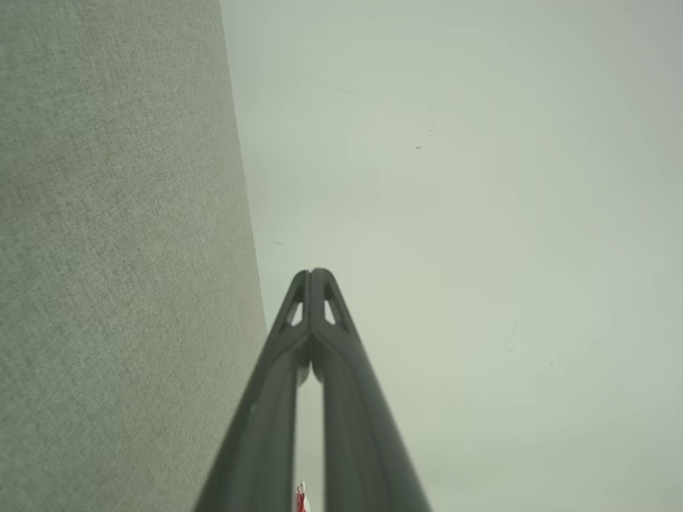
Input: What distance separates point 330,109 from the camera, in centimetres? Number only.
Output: 45.3
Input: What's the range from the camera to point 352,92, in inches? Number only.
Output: 17.6
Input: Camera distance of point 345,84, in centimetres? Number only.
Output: 44.3
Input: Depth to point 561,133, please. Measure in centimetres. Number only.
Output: 47.3
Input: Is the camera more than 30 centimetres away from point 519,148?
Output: Yes.
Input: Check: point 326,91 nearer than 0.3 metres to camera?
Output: No.
